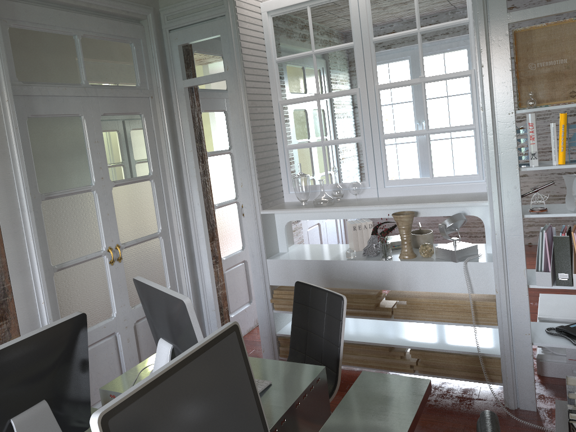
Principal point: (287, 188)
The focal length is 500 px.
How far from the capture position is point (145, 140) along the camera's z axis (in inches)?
138

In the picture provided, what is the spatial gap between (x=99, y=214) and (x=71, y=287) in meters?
0.47

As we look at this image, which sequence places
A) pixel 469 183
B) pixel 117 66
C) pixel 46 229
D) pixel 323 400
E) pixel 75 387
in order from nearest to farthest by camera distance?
pixel 75 387 < pixel 323 400 < pixel 46 229 < pixel 469 183 < pixel 117 66

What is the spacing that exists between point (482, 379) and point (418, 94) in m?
1.77

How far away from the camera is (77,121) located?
3.01 m

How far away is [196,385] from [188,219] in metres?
2.66

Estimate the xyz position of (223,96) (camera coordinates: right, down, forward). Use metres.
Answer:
(-0.56, -0.79, 4.31)

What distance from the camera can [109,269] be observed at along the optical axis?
3141mm

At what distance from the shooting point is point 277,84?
365cm

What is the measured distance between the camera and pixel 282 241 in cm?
364

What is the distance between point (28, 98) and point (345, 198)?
2.06 metres

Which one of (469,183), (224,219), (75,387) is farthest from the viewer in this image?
(224,219)

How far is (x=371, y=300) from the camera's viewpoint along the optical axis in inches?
125

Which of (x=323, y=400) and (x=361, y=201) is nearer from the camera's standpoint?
(x=323, y=400)

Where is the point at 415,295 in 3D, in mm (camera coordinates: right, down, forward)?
(791, 664, 3079)

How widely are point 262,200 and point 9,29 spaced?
181 centimetres

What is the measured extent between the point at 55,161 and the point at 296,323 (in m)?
1.65

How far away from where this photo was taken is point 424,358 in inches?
121

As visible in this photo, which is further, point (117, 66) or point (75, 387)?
point (117, 66)

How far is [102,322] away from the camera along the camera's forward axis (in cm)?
308

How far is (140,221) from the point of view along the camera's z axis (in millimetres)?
3415

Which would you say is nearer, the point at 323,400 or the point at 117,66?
the point at 323,400

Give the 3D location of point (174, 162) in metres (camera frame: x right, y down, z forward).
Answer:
(-0.83, -0.18, 3.62)
